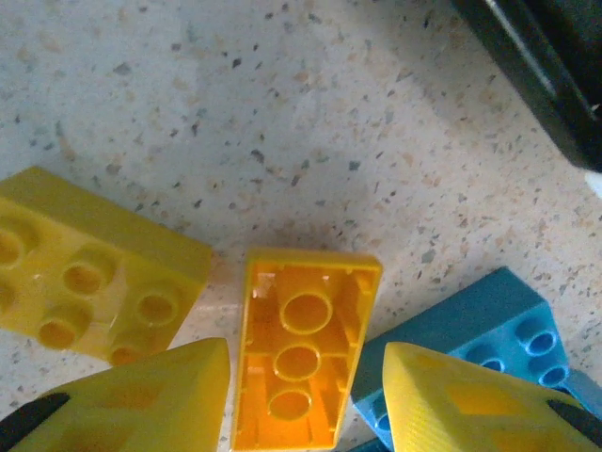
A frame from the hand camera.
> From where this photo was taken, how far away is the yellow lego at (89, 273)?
Looks like 80 mm.
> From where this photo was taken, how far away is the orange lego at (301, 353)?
Looks like 97 mm.
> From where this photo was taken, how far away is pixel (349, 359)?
Looks like 97 mm.
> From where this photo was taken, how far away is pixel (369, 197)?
Looks like 102 mm.
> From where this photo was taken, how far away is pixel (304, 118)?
Looks like 91 mm.
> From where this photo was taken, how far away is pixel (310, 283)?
Looks like 87 mm.
